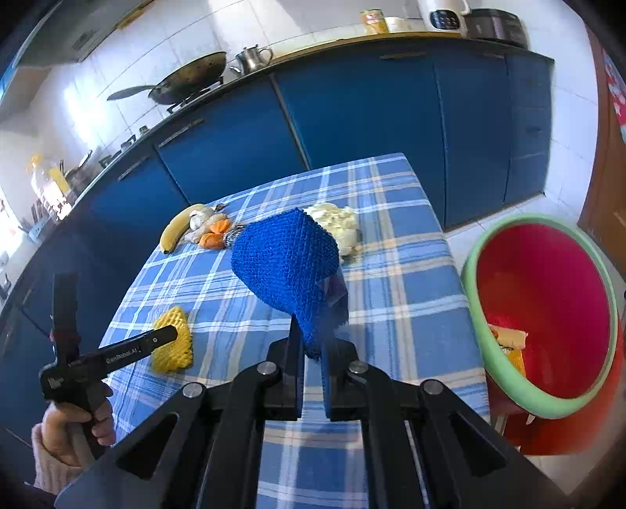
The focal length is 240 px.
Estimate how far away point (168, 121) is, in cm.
49.0
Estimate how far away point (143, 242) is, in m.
0.718
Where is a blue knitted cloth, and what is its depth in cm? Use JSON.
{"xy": [285, 257], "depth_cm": 10.4}
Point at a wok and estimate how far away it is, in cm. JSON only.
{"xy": [200, 73], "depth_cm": 54.5}
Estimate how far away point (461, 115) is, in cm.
57.4
